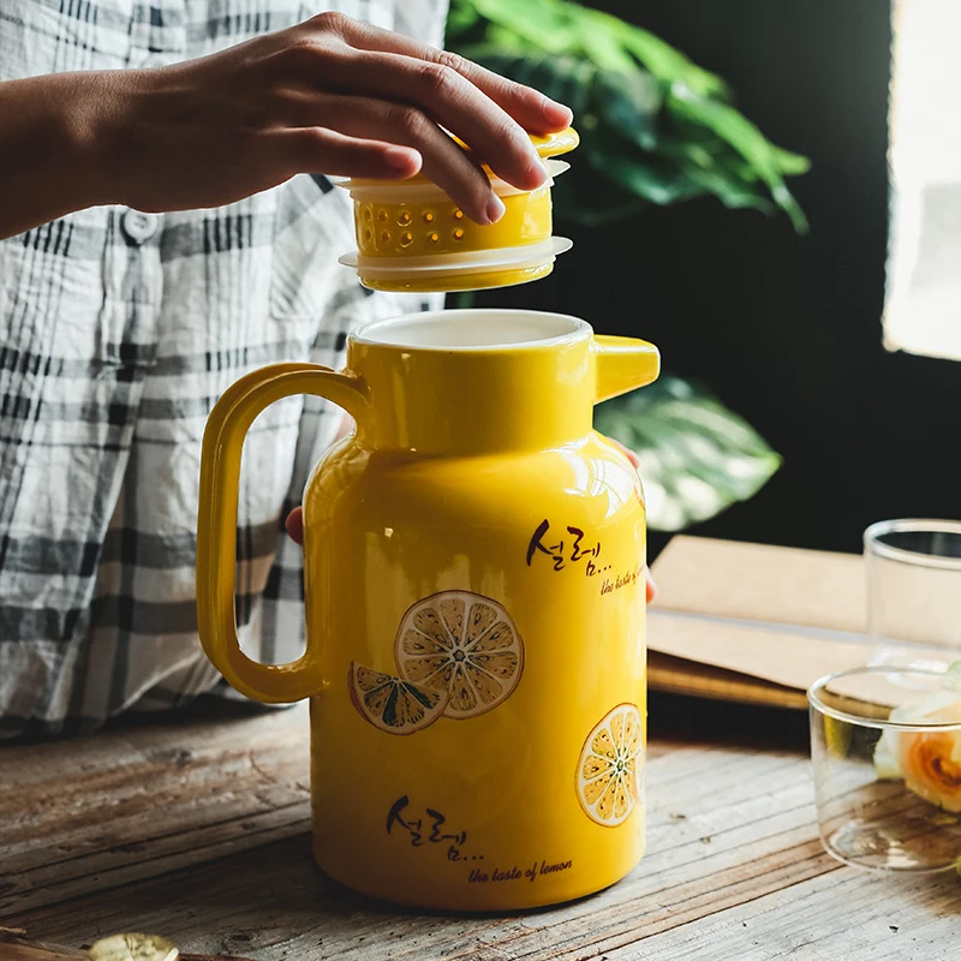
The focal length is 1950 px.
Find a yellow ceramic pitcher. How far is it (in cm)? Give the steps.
Location: (457, 608)
Edge pixels: (433, 315), (485, 906)
Size in the image = sqrt((485 - 433)**2 + (906 - 315)**2) = 593 px
Actual size ~ 21.4 cm
Depth = focal length * actual size / size in the image = 1950 * 21.4 / 593 = 70.4 cm
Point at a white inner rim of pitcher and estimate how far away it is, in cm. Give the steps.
Location: (473, 329)
Edge pixels: (351, 336), (589, 327)
Size in the image = sqrt((589 - 351)**2 + (336 - 327)**2) = 238 px
Actual size ~ 9.1 cm
Depth = focal length * actual size / size in the image = 1950 * 9.1 / 238 = 74.6 cm
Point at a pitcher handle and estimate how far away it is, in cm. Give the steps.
Location: (224, 521)
Edge pixels: (233, 685), (272, 365)
Size in the image = sqrt((272 - 233)**2 + (685 - 365)**2) = 322 px
Actual size ~ 11.9 cm
Depth = focal length * actual size / size in the image = 1950 * 11.9 / 322 = 72.1 cm
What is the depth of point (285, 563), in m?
0.907
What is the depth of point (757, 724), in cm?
86.8
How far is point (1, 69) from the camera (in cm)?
79.7
